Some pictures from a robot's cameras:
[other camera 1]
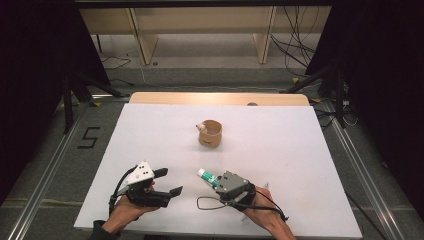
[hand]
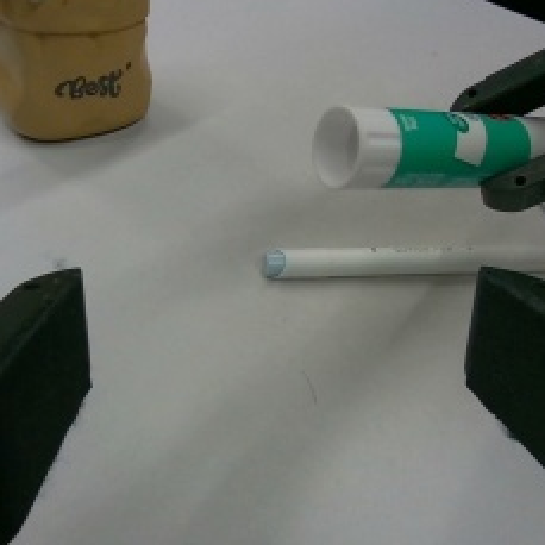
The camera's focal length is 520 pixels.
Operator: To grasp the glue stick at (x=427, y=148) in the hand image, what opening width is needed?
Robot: about 22 mm
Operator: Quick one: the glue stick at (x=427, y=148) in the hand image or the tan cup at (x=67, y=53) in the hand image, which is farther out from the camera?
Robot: the tan cup
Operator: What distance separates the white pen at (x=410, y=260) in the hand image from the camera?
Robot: about 227 mm
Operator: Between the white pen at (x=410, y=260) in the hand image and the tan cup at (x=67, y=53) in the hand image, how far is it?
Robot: about 180 mm
